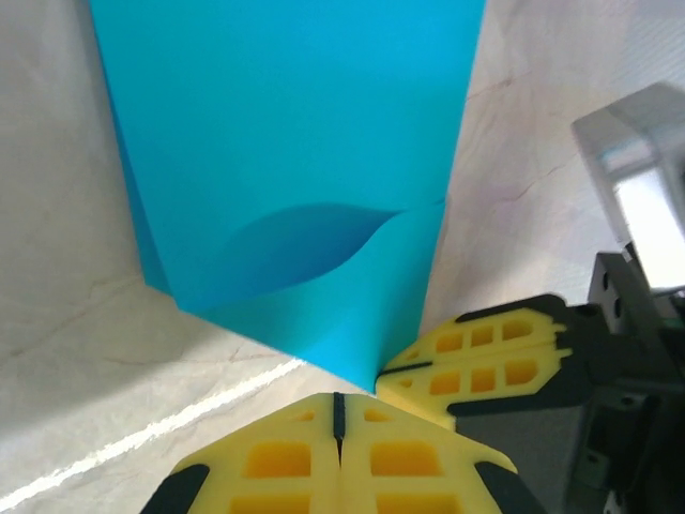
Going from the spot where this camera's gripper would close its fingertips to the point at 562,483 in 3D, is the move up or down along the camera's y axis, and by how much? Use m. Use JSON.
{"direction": "down", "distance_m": 0.029}

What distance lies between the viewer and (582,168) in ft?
0.682

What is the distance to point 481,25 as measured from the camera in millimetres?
118

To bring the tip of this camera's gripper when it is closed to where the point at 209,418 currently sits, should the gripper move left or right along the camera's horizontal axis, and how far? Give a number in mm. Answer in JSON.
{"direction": "left", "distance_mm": 34}

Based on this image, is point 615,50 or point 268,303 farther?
point 615,50

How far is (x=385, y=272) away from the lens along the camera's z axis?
131 millimetres

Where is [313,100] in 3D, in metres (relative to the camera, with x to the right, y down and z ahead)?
(-0.005, -0.034, 0.091)

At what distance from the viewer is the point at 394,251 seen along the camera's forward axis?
5.08 inches

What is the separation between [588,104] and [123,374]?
205mm

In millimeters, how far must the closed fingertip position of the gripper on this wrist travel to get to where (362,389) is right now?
64

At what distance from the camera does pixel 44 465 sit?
0.279 ft

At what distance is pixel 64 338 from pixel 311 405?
48mm

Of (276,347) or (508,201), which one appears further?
(508,201)

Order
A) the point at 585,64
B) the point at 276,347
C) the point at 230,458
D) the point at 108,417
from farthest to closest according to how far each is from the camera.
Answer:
the point at 585,64 → the point at 276,347 → the point at 108,417 → the point at 230,458

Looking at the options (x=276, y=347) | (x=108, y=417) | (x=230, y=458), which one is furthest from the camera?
(x=276, y=347)

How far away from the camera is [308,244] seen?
106mm

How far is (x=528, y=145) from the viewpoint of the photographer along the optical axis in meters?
0.163

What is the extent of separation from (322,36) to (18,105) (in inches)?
2.19

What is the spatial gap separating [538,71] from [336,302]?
10.9 cm

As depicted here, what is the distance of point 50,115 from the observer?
0.063 meters

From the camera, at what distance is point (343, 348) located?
0.432 feet

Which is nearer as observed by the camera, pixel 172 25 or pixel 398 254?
pixel 172 25

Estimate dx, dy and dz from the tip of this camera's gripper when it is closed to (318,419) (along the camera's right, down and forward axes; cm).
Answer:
(-0.4, -0.6, -1.6)

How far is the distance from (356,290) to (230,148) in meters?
0.059

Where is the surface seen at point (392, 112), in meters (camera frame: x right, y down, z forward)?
(0.014, -0.037, 0.107)

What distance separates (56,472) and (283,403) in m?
0.059

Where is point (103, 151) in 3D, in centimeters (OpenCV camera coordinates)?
(-3.9, -1.8, 7.0)
